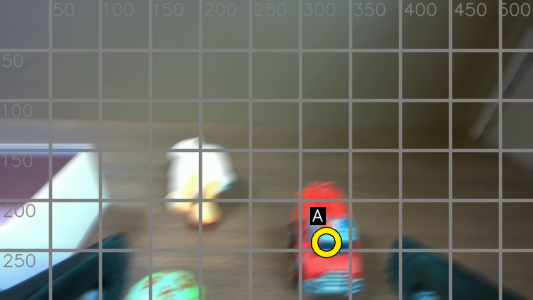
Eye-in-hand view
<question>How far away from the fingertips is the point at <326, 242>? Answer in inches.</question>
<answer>6.6 inches</answer>
